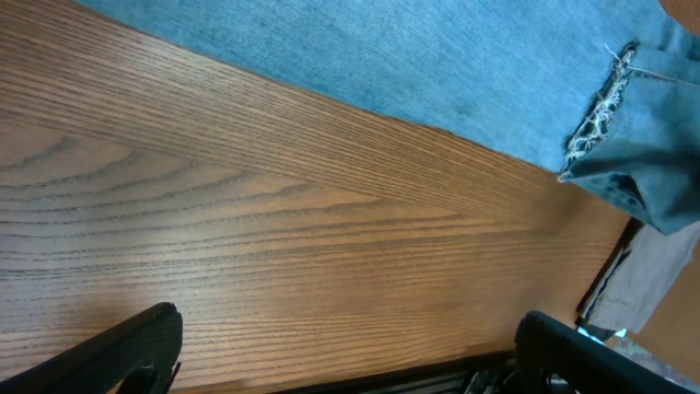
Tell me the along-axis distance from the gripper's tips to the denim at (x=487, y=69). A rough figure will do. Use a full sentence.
To be level with the denim at (x=487, y=69), the gripper must still advance 25 centimeters.
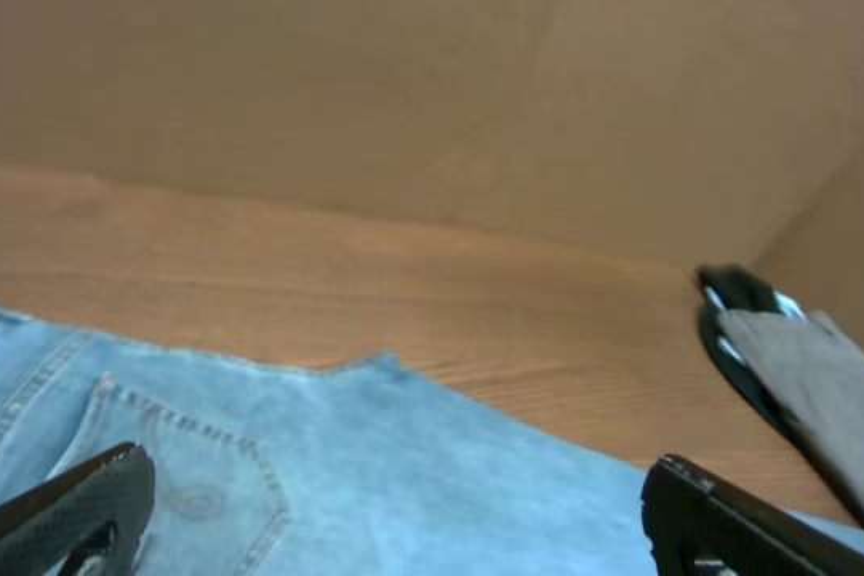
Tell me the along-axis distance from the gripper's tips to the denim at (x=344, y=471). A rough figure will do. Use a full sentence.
To be level with the denim at (x=344, y=471), the gripper must still advance 22 centimeters.
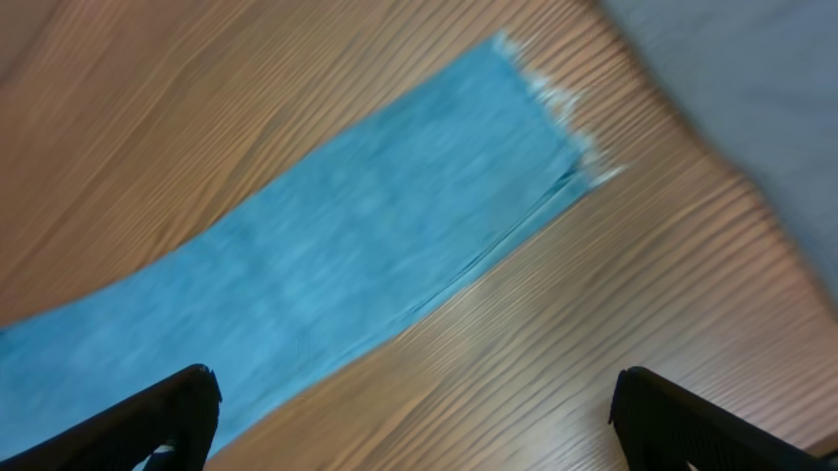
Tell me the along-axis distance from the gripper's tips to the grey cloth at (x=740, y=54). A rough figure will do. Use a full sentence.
To be level with the grey cloth at (x=740, y=54), the gripper must still advance 24 centimeters.
